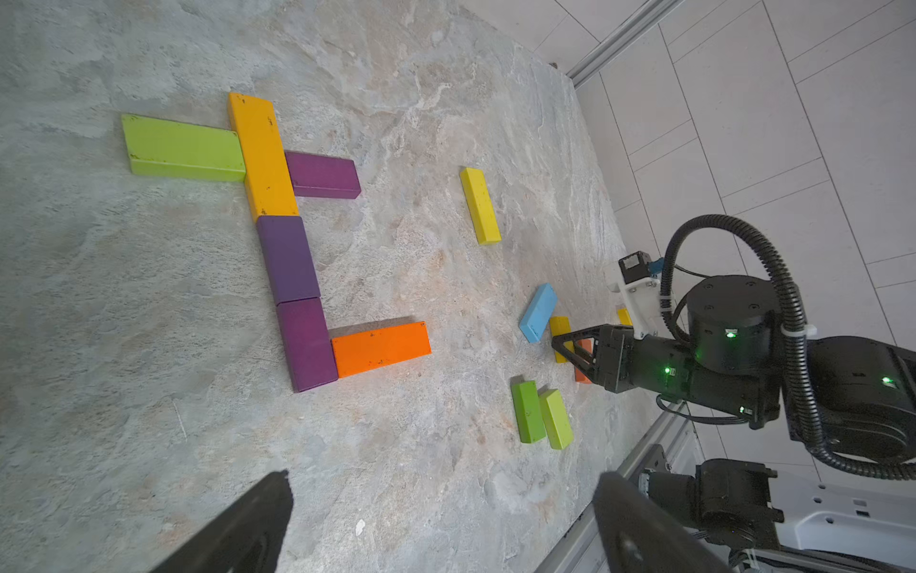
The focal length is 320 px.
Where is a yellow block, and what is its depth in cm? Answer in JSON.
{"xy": [272, 199], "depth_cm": 22.8}
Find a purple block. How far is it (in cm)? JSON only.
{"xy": [322, 175], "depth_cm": 25.9}
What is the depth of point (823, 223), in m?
0.521
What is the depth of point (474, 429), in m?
0.312
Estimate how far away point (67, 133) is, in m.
0.181
